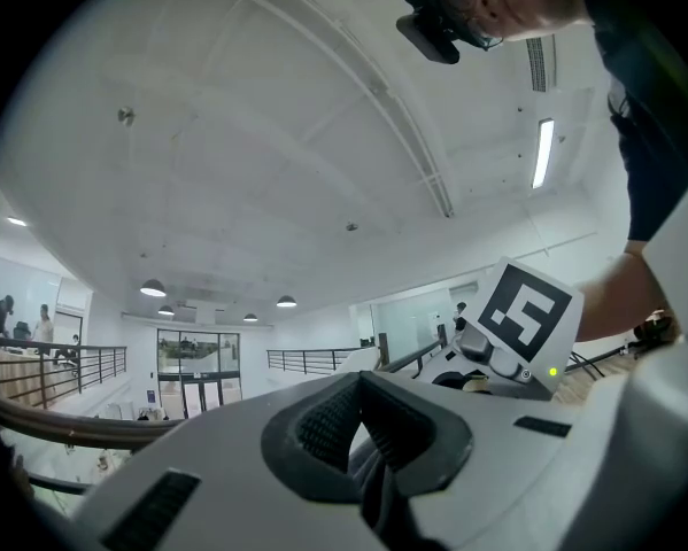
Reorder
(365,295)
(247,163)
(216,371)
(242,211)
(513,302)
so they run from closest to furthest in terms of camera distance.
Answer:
(513,302)
(247,163)
(242,211)
(365,295)
(216,371)

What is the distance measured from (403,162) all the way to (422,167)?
0.911 feet

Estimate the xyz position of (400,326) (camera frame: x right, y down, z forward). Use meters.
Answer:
(1.768, 1.615, 5.174)

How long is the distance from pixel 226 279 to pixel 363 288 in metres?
4.274

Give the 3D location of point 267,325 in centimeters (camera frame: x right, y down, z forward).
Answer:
(-320.7, 204.8, 677.3)

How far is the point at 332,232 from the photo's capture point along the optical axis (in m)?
3.843

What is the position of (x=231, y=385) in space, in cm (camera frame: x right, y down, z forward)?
(-482.7, 456.6, 591.9)

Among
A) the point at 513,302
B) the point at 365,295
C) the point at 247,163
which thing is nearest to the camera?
the point at 513,302

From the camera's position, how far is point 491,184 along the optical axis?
2352 millimetres

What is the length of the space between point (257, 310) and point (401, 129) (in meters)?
7.194

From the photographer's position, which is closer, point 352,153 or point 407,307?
point 352,153

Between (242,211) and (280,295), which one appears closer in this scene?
(242,211)

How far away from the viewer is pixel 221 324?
5809 mm

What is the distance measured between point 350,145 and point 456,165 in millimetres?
1654

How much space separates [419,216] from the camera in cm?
346.3

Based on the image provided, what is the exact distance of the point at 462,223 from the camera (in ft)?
9.714

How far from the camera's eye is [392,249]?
150.78 inches

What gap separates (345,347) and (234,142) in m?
5.034

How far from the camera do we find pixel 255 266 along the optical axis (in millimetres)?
4746

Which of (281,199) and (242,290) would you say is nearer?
(281,199)

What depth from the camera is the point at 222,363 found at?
5902 mm

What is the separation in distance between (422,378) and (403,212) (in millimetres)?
3664

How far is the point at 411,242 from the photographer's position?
11.710 ft
